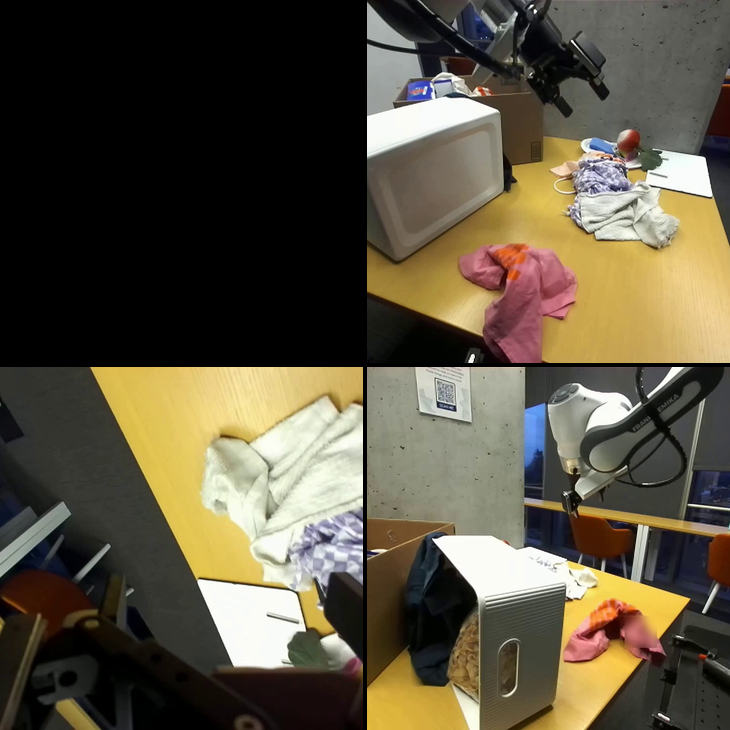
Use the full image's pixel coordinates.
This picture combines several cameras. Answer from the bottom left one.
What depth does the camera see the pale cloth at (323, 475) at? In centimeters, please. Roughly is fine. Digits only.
44
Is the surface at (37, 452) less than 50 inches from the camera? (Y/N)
N.
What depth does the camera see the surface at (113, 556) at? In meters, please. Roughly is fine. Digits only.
2.29
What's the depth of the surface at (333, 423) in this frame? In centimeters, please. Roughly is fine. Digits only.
43
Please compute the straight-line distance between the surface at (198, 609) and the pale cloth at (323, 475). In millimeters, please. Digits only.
1801
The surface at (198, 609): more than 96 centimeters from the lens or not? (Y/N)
Y.
